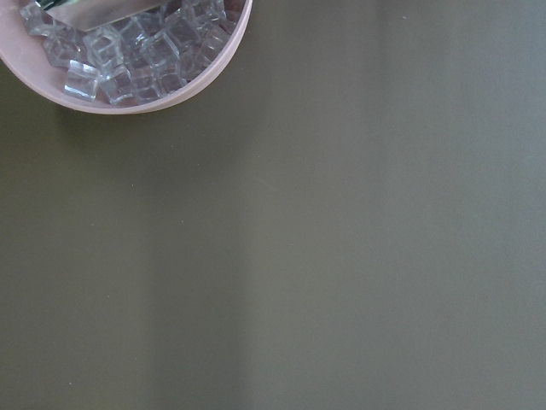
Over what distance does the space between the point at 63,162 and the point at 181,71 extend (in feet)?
0.51

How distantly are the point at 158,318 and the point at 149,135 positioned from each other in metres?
0.17

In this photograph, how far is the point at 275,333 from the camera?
1.226ft

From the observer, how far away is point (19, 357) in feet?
1.28

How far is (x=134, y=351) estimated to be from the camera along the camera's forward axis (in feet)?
1.26

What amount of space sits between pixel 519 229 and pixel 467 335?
0.352ft

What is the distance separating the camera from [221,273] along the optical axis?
0.37 meters

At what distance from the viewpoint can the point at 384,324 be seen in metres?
0.37

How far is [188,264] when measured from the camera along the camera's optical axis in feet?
1.23

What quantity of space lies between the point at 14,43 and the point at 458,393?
476 millimetres

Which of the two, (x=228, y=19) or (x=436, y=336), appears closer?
(x=228, y=19)

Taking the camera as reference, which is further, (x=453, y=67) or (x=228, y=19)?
(x=453, y=67)

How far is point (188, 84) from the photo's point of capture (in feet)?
0.89

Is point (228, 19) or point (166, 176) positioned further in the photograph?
point (166, 176)

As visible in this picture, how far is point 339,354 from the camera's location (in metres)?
0.37

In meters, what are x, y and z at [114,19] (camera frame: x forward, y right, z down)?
(0.296, -0.120, -0.138)

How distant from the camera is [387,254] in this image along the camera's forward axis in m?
0.36

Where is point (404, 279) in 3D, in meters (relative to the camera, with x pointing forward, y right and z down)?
(0.363, 0.120, 0.070)

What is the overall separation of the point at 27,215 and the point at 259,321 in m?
0.25

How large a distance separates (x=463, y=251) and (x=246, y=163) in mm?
214

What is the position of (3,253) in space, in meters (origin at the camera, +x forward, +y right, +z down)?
(0.387, -0.266, 0.049)
